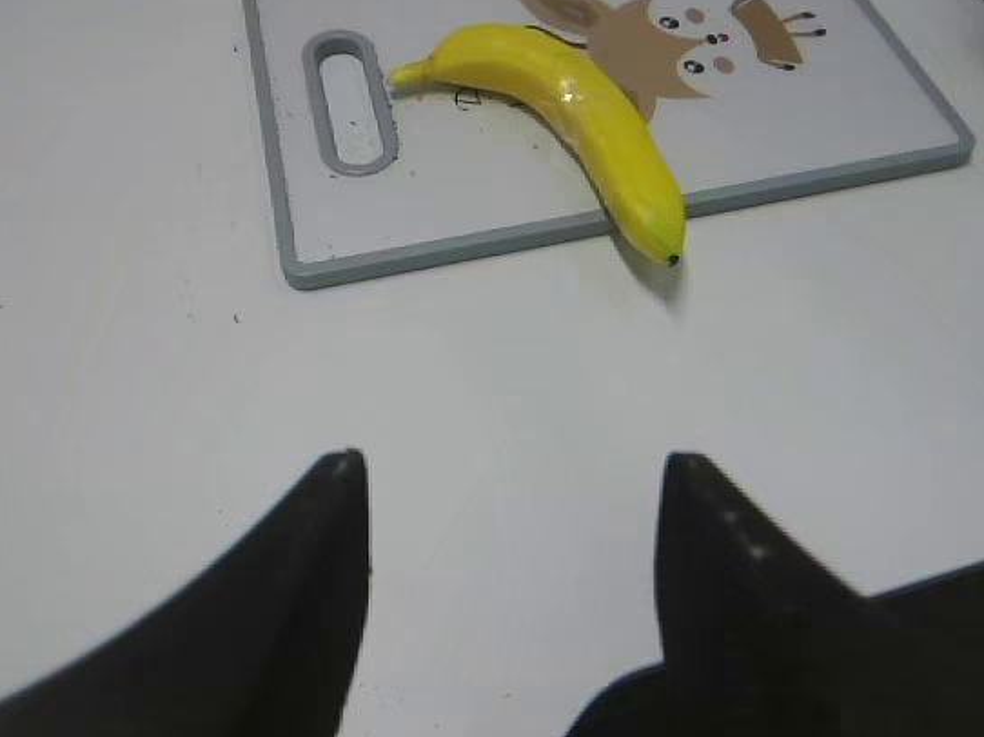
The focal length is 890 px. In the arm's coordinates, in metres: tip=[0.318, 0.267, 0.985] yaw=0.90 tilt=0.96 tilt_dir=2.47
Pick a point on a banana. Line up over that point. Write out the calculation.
Banana: pixel (525, 64)
Where the gripper would land: below the picture
Error right in the picture ≈ 0.013 m
Error up in the picture ≈ 0.314 m
Picture right, in the arm's axes = (cos(yaw), sin(yaw)) = (cos(0.90), sin(0.90)) = (0.622, 0.783)
Picture up, in the arm's axes = (-sin(yaw), cos(yaw)) = (-0.783, 0.622)
Move = error right · picture right + error up · picture up = 0.013 · (0.622, 0.783) + 0.314 · (-0.783, 0.622) = (-0.238, 0.205) m
New position = tip + move = (0.318, 0.267) + (-0.238, 0.205) = (0.080, 0.472) m
Distance to move = √((-0.238)² + 0.205²) = 0.314 m
Lined up already (within 0.02 m)? 0.314 ≥ 0.02, so no
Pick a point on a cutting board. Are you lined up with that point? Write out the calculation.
Cutting board: pixel (776, 89)
Where the gripper would land: below the picture
Error right in the picture ≈ 0.155 m
Error up in the picture ≈ 0.330 m
Picture right, in the arm's axes = (cos(yaw), sin(yaw)) = (cos(0.90), sin(0.90)) = (0.622, 0.783)
Picture up, in the arm's axes = (-sin(yaw), cos(yaw)) = (-0.783, 0.622)
Move = error right · picture right + error up · picture up = 0.155 · (0.622, 0.783) + 0.330 · (-0.783, 0.622) = (-0.162, 0.327) m
New position = tip + move = (0.318, 0.267) + (-0.162, 0.327) = (0.156, 0.594) m
Distance to move = √((-0.162)² + 0.327²) = 0.365 m
Lined up (within 0.02 m)? 0.365 ≥ 0.02, so no
